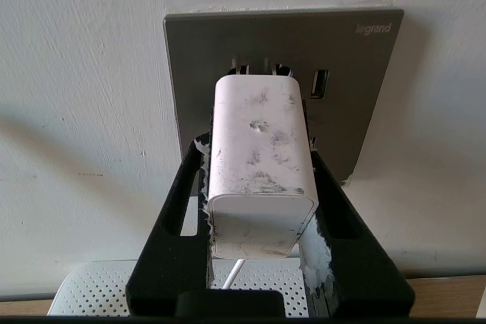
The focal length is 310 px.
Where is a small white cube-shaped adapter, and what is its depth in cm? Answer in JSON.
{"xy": [262, 205], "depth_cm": 8.6}
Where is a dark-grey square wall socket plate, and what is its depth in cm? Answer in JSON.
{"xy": [338, 40], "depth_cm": 11.4}
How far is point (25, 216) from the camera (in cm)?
18.0
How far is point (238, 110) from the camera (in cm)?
9.8
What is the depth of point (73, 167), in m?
0.159
